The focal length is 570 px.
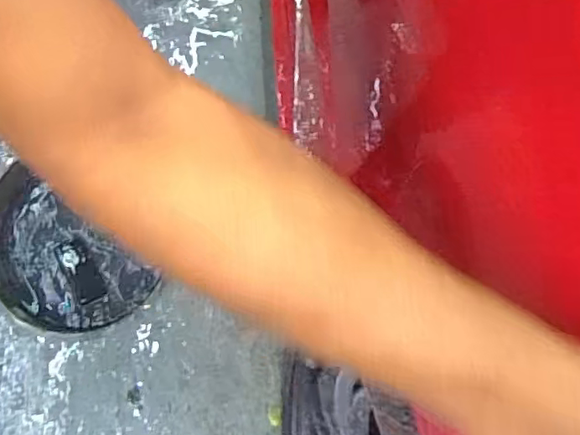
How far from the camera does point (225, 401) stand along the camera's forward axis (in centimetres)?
109.5

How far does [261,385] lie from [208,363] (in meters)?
0.103

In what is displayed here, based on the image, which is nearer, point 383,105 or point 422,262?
point 422,262

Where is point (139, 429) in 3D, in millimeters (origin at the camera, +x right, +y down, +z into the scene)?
(-273, 373, 1045)

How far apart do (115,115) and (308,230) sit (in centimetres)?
9.2

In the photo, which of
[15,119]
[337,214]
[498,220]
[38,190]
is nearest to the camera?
[15,119]

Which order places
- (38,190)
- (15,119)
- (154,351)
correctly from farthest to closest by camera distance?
(154,351), (38,190), (15,119)

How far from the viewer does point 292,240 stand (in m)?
0.238

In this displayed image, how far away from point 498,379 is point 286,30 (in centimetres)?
83.2

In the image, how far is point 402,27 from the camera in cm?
68.4

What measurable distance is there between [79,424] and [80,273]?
30.6 centimetres

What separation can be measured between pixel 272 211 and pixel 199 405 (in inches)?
36.30

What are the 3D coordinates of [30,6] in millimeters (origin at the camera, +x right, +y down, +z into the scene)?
(-90, -74, 178)

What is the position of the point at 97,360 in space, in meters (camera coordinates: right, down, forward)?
(-0.351, 0.259, 1.031)

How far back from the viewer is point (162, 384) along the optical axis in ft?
3.501

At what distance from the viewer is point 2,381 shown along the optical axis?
0.982 metres

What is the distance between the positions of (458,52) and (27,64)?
523 millimetres

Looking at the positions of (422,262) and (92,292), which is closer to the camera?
(422,262)

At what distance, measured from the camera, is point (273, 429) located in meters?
1.104

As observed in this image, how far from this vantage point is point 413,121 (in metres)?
0.657

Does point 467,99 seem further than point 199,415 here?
No

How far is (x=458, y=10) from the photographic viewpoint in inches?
24.17

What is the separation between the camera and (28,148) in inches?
8.11
